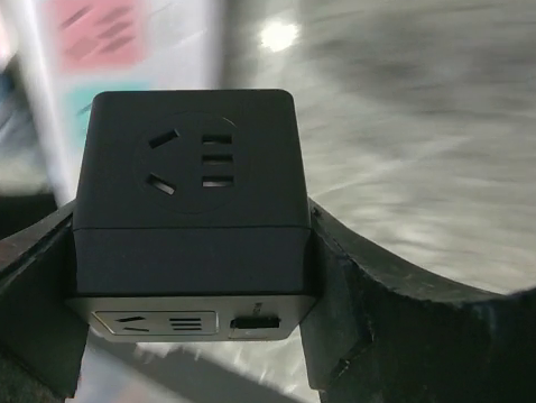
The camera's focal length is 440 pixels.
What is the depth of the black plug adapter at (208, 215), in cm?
10.7
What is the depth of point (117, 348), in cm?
55.0
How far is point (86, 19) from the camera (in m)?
0.18
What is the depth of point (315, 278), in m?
0.10
